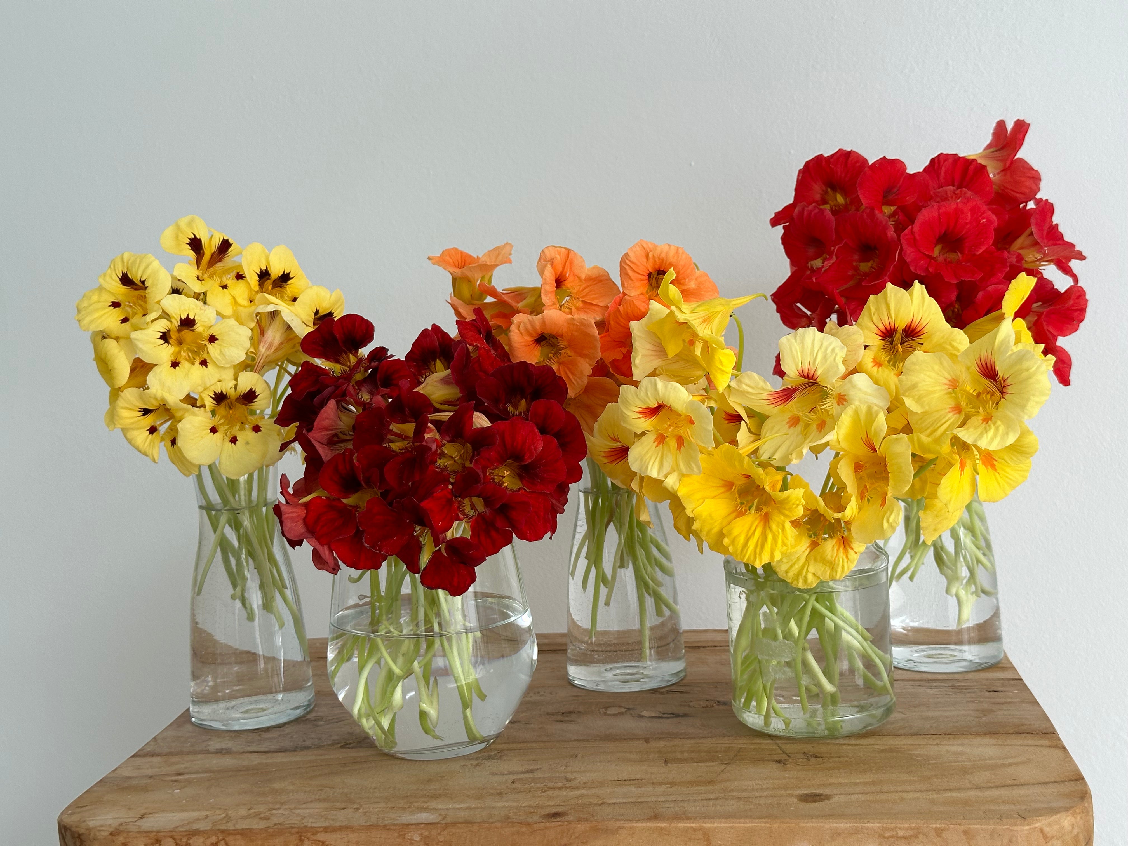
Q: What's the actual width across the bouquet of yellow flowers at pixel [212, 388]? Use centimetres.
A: 11.5 cm
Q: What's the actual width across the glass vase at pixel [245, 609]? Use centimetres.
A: 5.0 cm
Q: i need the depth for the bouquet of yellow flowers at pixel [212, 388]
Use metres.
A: 0.639 m
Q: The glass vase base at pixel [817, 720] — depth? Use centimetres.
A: 62.1 cm
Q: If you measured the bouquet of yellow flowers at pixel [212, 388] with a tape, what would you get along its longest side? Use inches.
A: 8.6 in
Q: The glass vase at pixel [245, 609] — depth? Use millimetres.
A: 672 mm
